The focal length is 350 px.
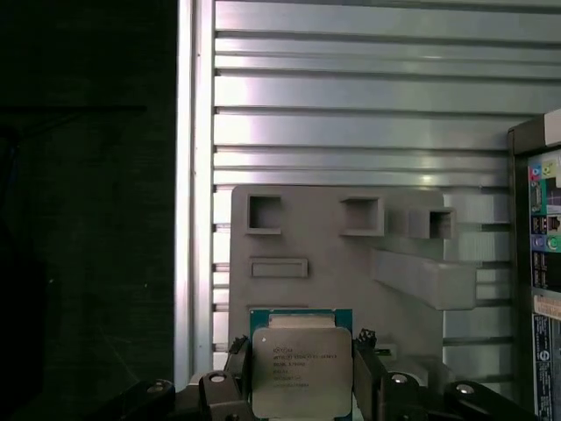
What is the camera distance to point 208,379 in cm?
10.9

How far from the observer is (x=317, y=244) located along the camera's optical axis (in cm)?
35.0

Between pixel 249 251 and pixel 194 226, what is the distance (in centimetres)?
6.2

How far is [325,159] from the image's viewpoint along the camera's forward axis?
36.0cm

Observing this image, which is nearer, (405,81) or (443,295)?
(443,295)

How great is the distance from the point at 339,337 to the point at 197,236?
0.232 metres

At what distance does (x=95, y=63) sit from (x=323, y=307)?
1.220 m

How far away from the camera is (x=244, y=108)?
14.08 inches

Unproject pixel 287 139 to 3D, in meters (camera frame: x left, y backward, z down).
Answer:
(-0.008, -0.358, -0.078)

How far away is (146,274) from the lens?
45.47 inches

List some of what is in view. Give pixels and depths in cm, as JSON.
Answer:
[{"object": "grey plastic block", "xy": [333, 245], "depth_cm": 35.1}, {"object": "cpu", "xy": [302, 369], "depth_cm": 14.8}, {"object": "case", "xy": [540, 220], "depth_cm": 33.8}]

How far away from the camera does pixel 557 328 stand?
32.9cm

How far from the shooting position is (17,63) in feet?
3.801

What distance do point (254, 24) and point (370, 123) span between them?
159 mm

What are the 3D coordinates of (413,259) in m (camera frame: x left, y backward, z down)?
(-0.099, -0.257, 0.033)

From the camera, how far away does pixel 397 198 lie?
14.08 inches

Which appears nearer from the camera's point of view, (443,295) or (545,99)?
(443,295)

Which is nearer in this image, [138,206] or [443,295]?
[443,295]
